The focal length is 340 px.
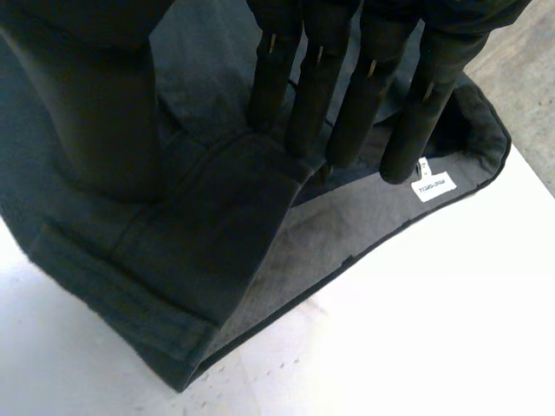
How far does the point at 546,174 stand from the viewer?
1.597 feet

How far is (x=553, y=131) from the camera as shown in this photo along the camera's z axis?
0.476 m

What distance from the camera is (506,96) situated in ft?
1.689

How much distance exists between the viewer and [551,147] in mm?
480

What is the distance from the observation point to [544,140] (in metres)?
0.486
